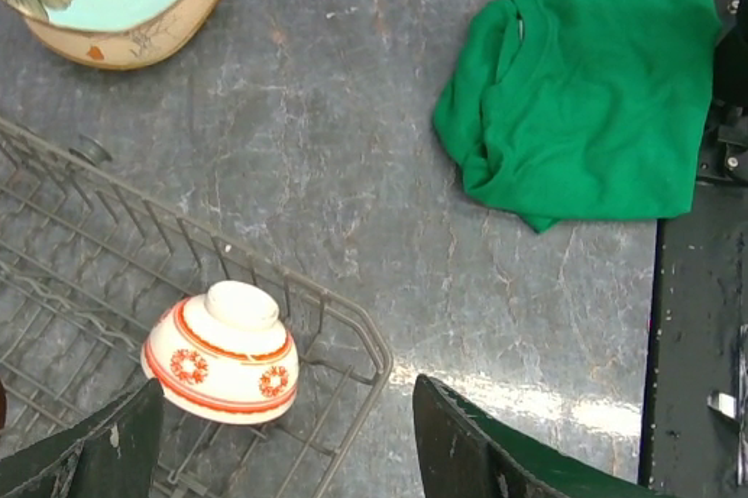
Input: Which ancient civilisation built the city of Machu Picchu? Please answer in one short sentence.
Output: Machu Picchu was built by the Inca civilisation.
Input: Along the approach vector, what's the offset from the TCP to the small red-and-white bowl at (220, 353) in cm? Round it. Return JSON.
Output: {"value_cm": 13}
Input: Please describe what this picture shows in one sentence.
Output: The picture shows a patterned bowl upside down in a wire rack on a grey mottled surface, with a folded cloth and part of another round container nearby, and dark gripper fingers at the lower edge.
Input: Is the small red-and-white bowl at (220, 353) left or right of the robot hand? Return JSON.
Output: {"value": "left"}
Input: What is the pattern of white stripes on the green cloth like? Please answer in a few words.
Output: The green cloth is plain, not striped.
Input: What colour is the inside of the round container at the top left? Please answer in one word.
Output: Turquoise
